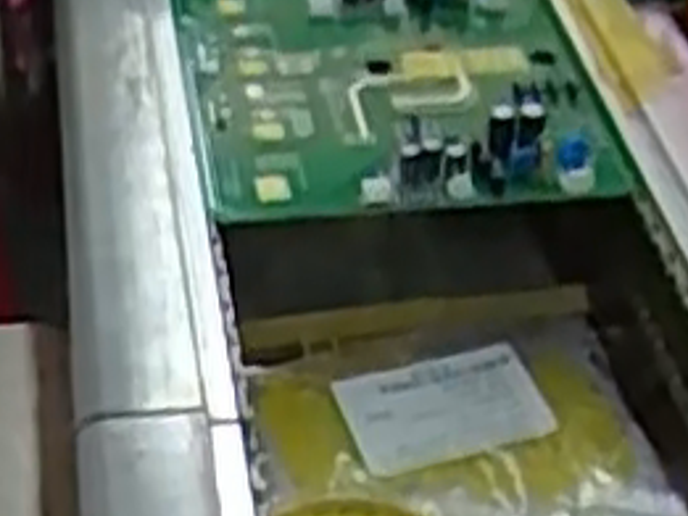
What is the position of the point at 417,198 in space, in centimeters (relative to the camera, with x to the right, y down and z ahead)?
(2.8, -2.2, 63.3)

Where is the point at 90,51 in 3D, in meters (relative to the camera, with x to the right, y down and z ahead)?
(-0.103, -0.084, 0.691)

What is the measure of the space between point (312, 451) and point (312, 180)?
101mm

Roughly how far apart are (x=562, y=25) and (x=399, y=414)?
0.651ft

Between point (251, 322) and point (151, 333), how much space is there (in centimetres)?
14.0

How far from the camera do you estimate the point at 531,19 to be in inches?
29.66

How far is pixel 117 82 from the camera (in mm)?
656

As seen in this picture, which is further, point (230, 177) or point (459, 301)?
point (459, 301)

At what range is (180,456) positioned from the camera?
489 millimetres

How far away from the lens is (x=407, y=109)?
67.2 centimetres

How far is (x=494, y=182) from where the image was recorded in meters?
0.64

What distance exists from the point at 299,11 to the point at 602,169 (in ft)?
0.54

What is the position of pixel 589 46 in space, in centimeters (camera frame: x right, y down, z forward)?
(10.3, -8.9, 71.4)

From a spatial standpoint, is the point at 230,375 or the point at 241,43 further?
the point at 241,43

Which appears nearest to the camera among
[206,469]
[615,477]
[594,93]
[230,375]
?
[206,469]

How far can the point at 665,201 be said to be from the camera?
0.61 metres

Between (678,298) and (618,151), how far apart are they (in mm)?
75

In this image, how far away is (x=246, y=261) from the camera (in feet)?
2.37

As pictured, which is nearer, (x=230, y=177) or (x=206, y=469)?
(x=206, y=469)

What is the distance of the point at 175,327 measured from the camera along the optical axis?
1.789 ft

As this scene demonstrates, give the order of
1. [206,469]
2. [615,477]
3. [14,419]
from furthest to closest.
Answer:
[14,419] → [615,477] → [206,469]

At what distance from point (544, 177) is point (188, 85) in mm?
150

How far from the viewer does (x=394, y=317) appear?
690 millimetres
